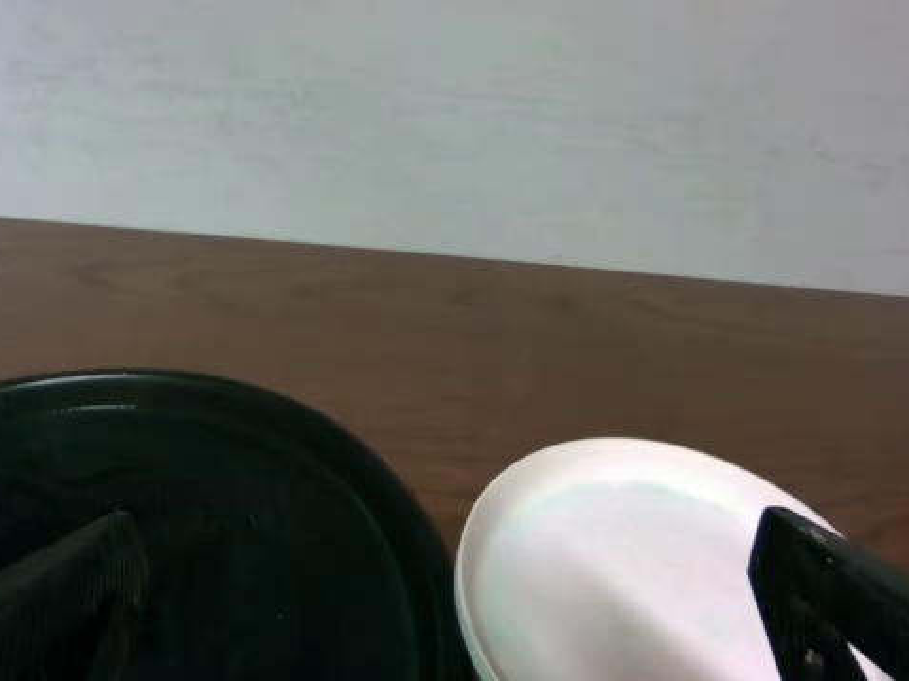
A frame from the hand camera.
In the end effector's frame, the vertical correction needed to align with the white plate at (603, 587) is 15.5 cm down.
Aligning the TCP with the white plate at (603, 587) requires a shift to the right.
